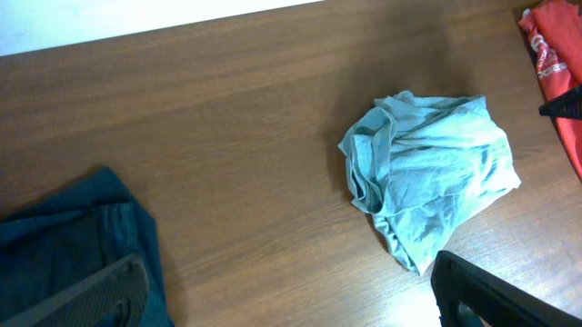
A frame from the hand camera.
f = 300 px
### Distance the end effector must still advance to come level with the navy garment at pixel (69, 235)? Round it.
0.23 m.

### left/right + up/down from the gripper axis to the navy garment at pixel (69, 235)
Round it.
Left 0.29 m and down 0.18 m.

